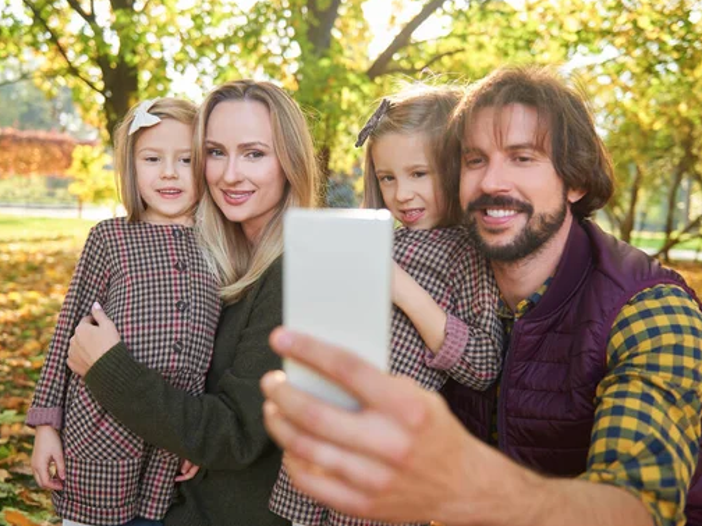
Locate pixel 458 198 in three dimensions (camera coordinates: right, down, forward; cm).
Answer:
(35, -21, 242)

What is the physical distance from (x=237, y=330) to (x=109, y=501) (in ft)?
2.10

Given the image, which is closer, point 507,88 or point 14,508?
point 507,88

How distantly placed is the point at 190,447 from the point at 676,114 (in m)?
15.8

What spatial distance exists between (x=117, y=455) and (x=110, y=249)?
0.67 m

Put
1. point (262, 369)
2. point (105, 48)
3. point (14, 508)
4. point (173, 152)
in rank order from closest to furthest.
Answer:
1. point (262, 369)
2. point (173, 152)
3. point (14, 508)
4. point (105, 48)

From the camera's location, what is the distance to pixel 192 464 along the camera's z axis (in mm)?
2264

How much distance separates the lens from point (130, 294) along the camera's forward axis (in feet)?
7.69

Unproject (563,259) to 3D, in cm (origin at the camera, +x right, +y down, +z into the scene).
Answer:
(59, -1, 207)

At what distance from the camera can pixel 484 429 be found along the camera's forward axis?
2160mm

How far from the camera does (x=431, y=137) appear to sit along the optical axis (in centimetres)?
247

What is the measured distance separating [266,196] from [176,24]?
720 cm

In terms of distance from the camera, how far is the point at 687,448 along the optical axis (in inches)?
63.3

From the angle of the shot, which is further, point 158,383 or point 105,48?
point 105,48

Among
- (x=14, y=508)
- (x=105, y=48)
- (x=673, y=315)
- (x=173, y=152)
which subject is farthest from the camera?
(x=105, y=48)

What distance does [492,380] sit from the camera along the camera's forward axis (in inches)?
82.9

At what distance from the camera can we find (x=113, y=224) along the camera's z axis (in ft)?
8.26

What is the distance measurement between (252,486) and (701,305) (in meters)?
1.39

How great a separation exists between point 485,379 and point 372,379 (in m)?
1.24

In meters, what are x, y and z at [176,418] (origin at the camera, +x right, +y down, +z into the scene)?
(-0.48, 0.43, 2.04)

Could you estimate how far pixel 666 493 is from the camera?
1.47 metres

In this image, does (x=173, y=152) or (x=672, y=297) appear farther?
(x=173, y=152)

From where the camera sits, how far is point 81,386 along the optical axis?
2327mm
